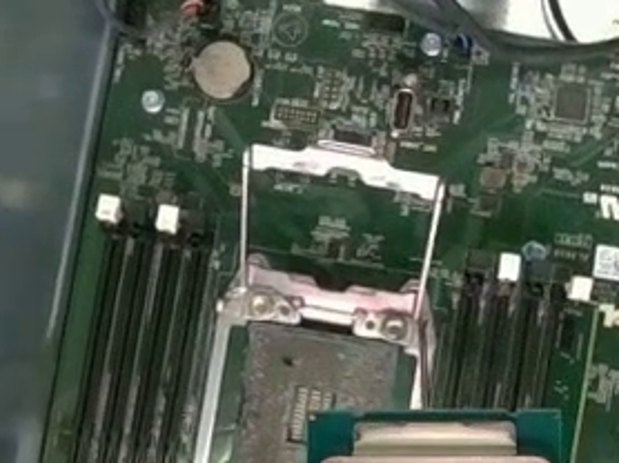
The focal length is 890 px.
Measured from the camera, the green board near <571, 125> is 30.2 cm away.
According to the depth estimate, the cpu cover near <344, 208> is 31.0 cm from the camera.
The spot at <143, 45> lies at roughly 31.8 cm from the camera.
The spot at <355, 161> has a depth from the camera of 31.0 cm.
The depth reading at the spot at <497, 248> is 30.4 cm.
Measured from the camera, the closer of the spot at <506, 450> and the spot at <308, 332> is the spot at <506, 450>.
